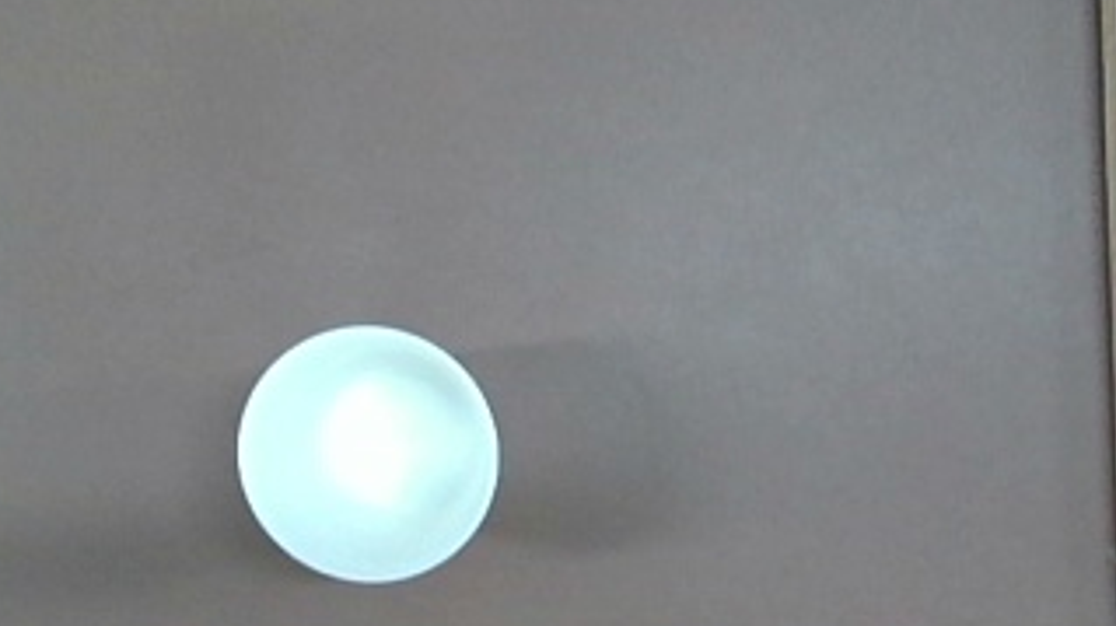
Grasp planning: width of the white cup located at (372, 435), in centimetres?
Just about 7.7 cm.
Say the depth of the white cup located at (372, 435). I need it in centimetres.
That's 43.8 cm.
